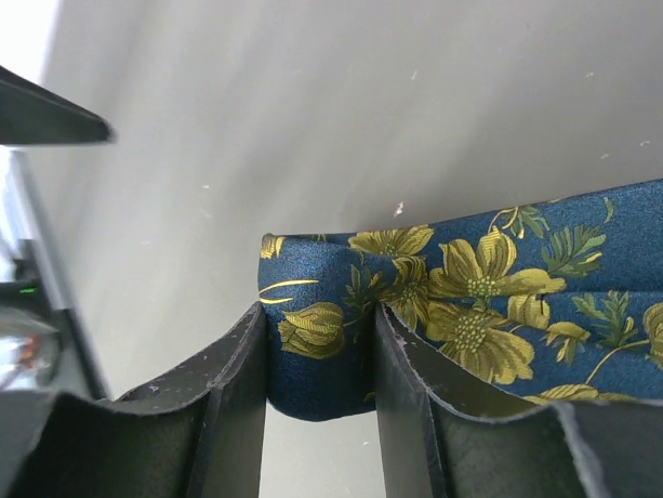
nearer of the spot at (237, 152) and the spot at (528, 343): The spot at (528, 343).
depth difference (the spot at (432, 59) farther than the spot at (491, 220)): 3.3 cm.
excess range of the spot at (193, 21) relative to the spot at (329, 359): 17.9 cm.
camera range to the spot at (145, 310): 33.0 cm.
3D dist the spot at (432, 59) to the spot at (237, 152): 13.2 cm.
